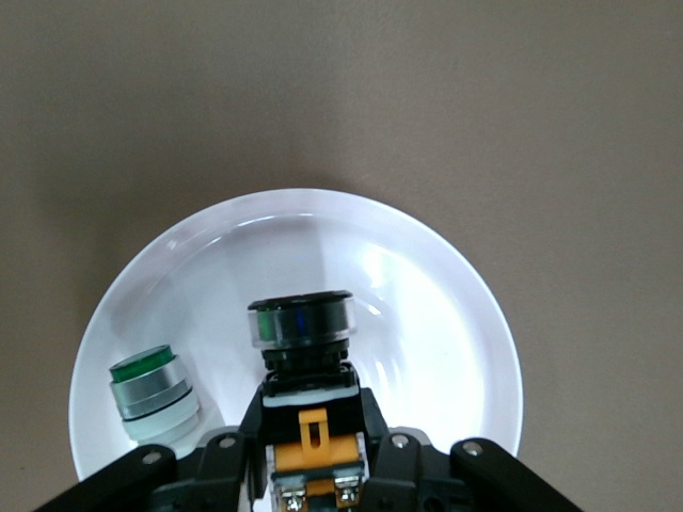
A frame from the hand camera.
### How far off is the spot at (104, 186) from whoever took this picture? Tell me briefly.
174 millimeters from the camera.

### How far off is the spot at (38, 238) from whoever took this picture? Tell me briefly.
174 millimeters from the camera.

### How far off is the plate @ (448, 320) from whoever took this picture? Tell me briefly.
178 millimeters from the camera.

### How far off is the spot at (16, 386) from whoever took this picture? Tell me briefly.
177 millimeters from the camera.

### How far off is the green cap @ (149, 390) from whoever took this picture? Tell me briefly.
146 millimeters from the camera.

### How far off is the spot at (245, 297) from whoever took this picture? Tell me briefly.
172 millimeters from the camera.

